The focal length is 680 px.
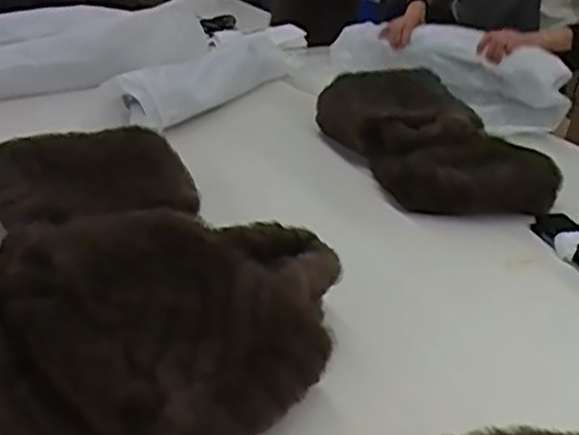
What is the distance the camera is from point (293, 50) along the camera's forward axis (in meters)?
1.863

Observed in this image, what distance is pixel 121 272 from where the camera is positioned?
659 millimetres

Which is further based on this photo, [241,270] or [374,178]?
[374,178]

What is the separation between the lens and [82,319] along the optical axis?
0.613m

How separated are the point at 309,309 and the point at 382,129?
571 mm

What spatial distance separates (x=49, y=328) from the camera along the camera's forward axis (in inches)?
24.26

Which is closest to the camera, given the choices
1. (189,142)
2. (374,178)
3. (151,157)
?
(151,157)

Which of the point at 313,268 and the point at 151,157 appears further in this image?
the point at 151,157

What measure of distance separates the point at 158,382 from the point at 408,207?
638mm

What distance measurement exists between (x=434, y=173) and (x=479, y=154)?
88 millimetres

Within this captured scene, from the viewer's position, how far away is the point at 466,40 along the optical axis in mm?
1508

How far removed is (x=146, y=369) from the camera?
58.1 cm

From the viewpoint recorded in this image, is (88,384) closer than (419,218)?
Yes

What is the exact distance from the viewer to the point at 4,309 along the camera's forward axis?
645 mm

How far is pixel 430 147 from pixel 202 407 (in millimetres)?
684

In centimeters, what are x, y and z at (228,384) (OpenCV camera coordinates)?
(-5.3, 14.5, 59.2)

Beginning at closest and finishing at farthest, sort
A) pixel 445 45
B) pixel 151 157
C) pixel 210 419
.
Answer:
pixel 210 419
pixel 151 157
pixel 445 45

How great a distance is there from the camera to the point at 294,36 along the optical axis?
1856mm

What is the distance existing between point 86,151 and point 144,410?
55.5cm

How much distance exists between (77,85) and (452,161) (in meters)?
0.849

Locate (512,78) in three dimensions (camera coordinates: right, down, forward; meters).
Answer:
(0.458, -0.286, 1.421)

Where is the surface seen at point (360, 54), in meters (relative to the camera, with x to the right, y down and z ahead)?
(0.173, -0.396, 1.670)

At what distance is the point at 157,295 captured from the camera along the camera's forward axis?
65.6cm
